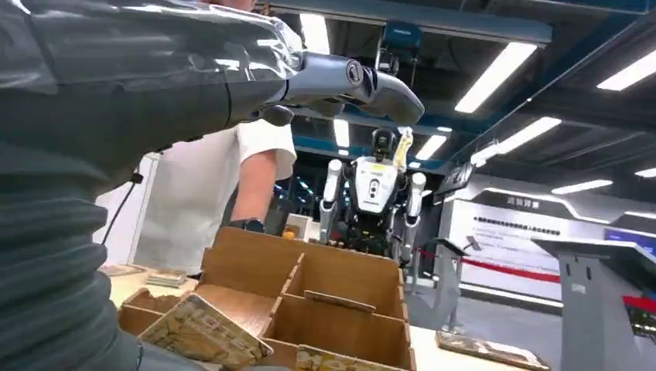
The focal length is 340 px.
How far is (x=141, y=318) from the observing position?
22.0cm

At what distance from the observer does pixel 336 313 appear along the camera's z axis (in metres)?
0.257

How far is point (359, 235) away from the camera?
2.241 meters

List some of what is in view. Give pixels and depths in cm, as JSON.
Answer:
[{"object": "box", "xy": [340, 309], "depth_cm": 25.7}, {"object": "tilted card", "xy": [203, 333], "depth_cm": 17.7}]

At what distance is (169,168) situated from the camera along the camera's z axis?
33.24 inches

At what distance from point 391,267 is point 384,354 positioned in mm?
91

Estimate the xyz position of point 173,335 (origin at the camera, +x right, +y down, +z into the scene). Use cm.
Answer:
(-8.2, 8.0, 18.0)

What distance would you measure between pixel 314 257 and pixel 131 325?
166 millimetres

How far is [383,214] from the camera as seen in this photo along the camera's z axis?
2.183 meters

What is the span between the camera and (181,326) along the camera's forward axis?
17.6cm

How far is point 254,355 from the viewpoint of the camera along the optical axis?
0.180m

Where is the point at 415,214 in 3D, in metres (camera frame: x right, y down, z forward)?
(0.577, 0.175, 2.163)

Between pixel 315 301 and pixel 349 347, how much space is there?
4.3 cm

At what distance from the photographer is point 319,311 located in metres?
0.258
